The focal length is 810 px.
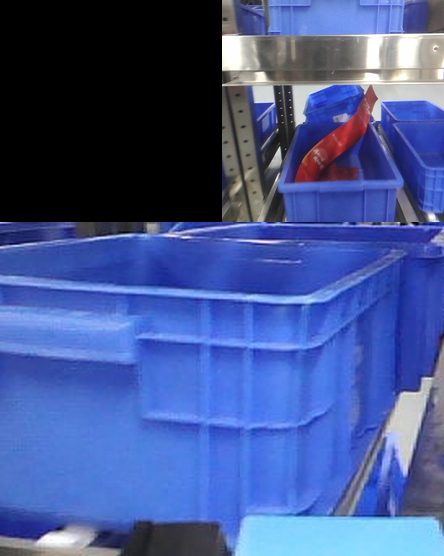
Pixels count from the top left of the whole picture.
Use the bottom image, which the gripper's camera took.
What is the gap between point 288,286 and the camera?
96.8 centimetres

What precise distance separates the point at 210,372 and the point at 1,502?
0.588ft

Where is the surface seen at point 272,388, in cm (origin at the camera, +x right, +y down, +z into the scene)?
(2.9, 0.0, 47.0)

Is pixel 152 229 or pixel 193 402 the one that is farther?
pixel 152 229

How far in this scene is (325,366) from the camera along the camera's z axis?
50.4 centimetres

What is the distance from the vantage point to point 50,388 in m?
0.520

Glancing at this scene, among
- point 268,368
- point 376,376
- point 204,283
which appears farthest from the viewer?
point 204,283

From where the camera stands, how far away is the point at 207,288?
1009 mm

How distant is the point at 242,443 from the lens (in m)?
0.485

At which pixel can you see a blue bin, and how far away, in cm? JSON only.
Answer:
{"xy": [128, 378], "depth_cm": 49.9}

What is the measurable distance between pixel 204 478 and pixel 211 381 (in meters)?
0.061

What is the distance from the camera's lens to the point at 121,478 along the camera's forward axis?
52.3 cm

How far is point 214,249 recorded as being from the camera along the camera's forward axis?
982 mm

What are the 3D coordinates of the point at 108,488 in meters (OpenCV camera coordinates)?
(-0.070, 0.062, 0.529)

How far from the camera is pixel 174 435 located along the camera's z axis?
0.500 metres

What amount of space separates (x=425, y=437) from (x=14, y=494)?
1.246ft

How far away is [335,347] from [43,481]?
206mm

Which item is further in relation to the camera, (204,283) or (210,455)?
(204,283)
